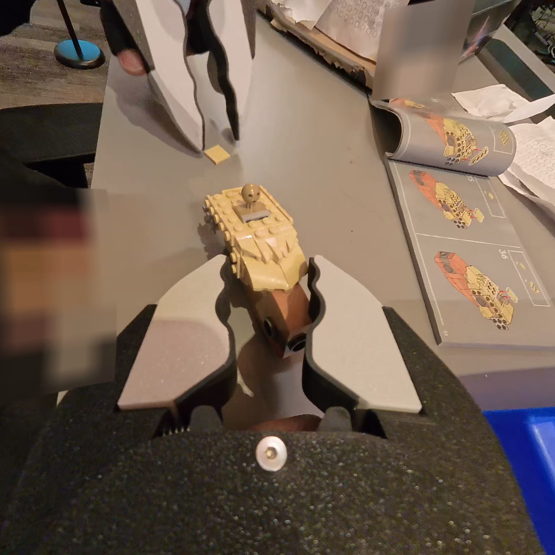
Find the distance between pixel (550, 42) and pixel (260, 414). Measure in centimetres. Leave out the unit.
590.0
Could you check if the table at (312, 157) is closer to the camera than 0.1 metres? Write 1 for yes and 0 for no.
0
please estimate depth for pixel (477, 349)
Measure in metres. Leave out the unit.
0.196
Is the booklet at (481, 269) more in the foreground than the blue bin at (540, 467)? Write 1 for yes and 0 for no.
0
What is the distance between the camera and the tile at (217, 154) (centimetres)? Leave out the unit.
21.9
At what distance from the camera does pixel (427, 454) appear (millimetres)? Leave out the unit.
55
